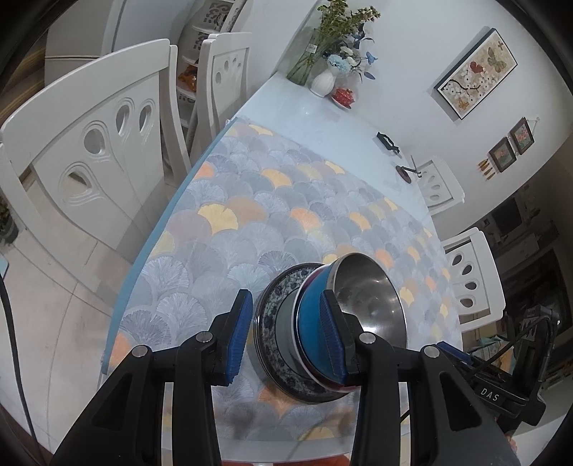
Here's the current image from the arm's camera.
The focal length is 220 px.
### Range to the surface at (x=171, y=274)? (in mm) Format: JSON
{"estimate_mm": 216}

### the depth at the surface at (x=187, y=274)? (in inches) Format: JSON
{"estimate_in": 8.9}

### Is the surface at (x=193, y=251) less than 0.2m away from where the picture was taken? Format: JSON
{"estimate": false}

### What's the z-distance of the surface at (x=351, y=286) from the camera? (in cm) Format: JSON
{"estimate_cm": 19.3}

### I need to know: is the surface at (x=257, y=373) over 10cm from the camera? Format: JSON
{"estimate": true}

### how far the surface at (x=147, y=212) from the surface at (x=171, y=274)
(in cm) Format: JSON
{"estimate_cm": 23.7}

